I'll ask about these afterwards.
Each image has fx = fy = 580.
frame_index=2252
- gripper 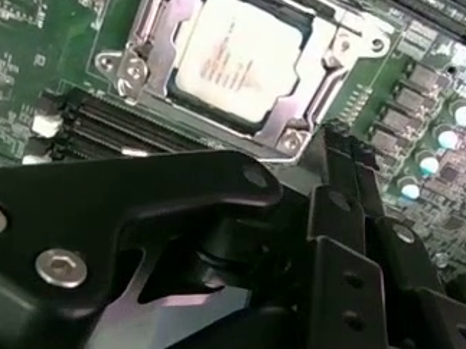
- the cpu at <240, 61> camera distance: 226 millimeters
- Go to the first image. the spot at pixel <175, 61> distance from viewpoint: 231 millimeters
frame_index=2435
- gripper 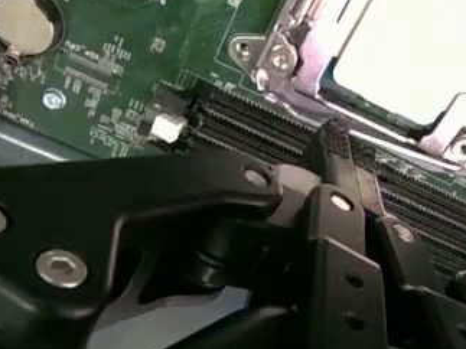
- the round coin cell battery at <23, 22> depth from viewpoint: 190 millimeters
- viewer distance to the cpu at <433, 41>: 171 millimeters
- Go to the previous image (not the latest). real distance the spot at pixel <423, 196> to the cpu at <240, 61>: 103 millimeters
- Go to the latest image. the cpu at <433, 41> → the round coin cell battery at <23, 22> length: 128 millimeters
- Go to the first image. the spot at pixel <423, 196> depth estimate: 254 millimeters
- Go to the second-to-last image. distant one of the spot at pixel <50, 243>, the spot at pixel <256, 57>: The spot at pixel <256, 57>
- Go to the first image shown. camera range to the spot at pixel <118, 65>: 240 millimeters
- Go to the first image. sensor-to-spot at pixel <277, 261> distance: 108 millimeters
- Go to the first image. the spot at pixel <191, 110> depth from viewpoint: 241 millimeters
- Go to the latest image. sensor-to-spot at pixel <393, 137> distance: 193 millimeters
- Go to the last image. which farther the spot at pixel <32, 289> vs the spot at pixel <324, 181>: The spot at pixel <324, 181>
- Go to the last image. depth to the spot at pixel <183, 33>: 190 millimeters
